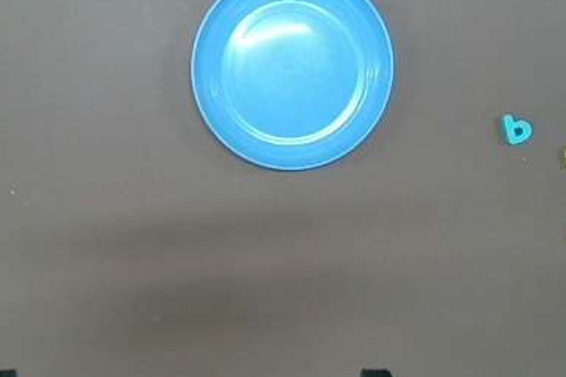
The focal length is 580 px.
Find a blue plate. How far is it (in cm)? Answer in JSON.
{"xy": [291, 64], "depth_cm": 57.7}
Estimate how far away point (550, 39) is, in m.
0.59
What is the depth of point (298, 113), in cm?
58.3
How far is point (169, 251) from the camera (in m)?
0.61
